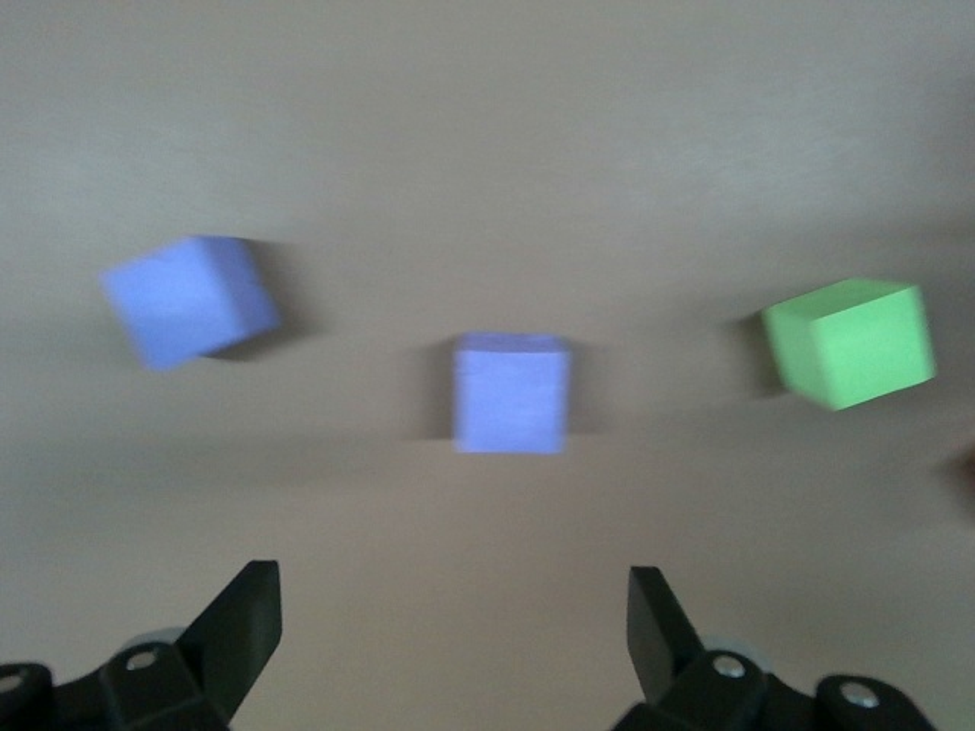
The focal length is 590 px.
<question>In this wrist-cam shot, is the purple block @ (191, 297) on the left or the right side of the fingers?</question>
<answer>left</answer>
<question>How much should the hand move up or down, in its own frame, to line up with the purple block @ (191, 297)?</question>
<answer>8.9 centimeters up</answer>
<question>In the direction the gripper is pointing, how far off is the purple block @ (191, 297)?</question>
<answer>approx. 17.0 centimeters</answer>
